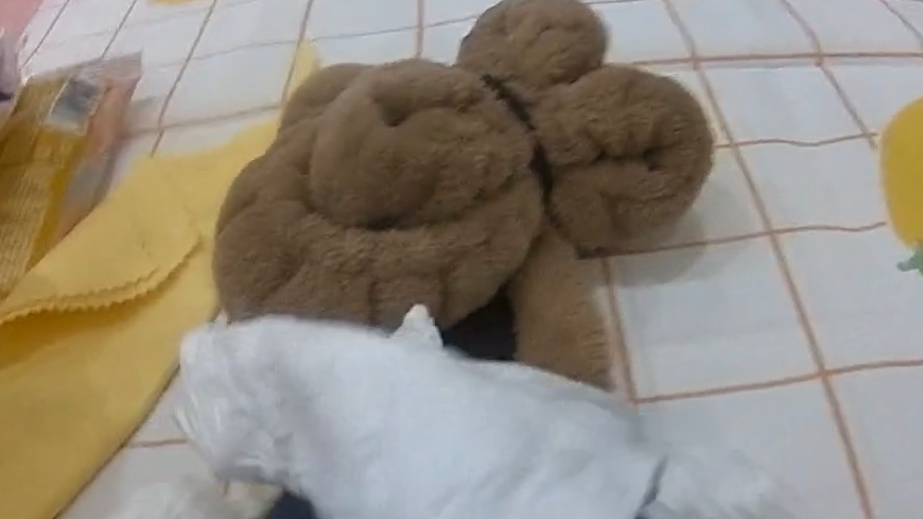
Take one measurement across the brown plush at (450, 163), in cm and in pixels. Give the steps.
Real size ≈ 10.5 cm
Edges: (279, 133), (688, 206)
Apparent size = √((688 − 279)² + (206 − 133)²) = 415 px
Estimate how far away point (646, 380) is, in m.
0.19
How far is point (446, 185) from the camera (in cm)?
17.2
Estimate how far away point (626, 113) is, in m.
0.19
